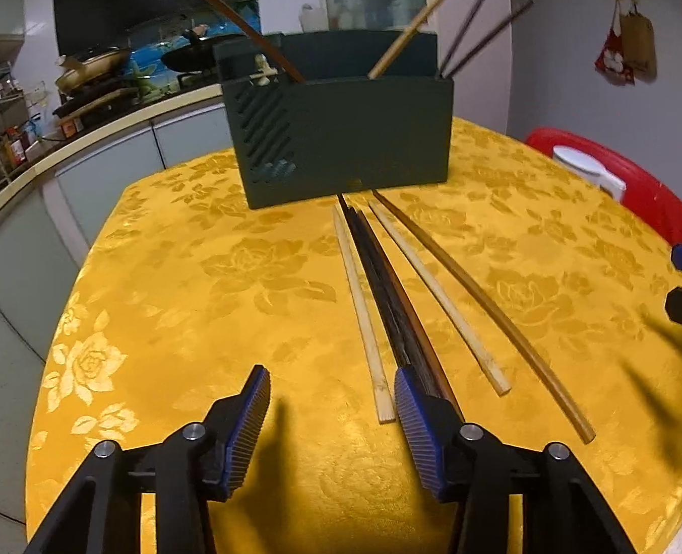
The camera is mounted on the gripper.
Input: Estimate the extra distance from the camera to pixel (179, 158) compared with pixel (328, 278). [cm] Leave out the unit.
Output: 59.2
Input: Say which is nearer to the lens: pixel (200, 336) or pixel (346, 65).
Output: pixel (200, 336)
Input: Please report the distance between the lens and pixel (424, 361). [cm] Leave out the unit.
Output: 14.6
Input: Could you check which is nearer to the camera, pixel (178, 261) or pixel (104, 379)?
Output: pixel (104, 379)
